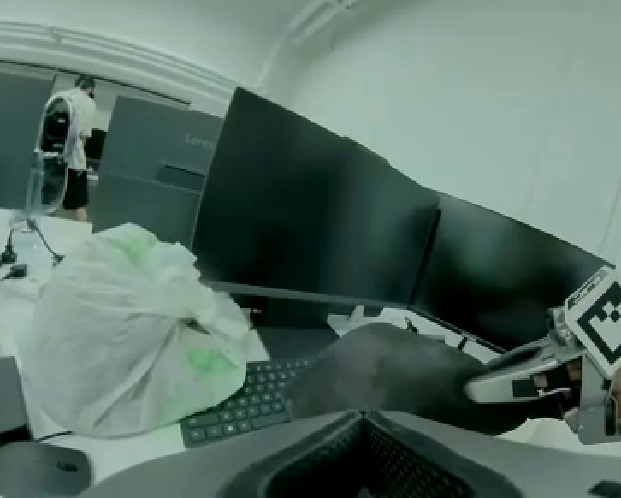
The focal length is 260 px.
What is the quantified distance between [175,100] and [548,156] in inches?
138.11

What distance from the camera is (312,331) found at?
2.041ft

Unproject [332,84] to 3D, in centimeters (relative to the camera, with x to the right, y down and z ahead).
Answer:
(15.4, -150.4, 220.2)

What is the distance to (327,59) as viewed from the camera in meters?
2.502

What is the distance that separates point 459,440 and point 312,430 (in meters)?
0.052

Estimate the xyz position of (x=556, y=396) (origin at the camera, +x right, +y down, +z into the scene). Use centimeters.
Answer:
(24.3, 14.4, 15.9)

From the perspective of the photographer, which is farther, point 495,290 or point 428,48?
point 428,48

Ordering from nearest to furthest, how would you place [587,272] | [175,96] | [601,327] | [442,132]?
1. [601,327]
2. [587,272]
3. [442,132]
4. [175,96]

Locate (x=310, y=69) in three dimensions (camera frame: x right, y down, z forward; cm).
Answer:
(-6.9, -212.9, 283.0)

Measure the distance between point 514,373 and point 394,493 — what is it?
19.6 centimetres

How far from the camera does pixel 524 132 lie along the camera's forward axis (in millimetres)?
733

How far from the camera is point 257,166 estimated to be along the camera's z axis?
1.383 feet

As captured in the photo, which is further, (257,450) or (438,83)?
(438,83)

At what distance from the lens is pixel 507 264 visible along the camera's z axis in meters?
0.574

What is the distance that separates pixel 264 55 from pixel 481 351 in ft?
11.129

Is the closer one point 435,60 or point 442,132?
point 442,132

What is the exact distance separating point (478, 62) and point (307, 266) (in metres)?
1.310

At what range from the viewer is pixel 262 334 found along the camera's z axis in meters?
0.547

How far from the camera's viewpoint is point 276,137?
42.5 cm

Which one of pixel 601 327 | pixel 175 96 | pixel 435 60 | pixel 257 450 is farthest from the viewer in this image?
pixel 175 96

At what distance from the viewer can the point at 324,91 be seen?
232.1 cm

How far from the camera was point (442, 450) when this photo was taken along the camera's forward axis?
57mm

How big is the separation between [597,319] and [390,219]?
467 mm
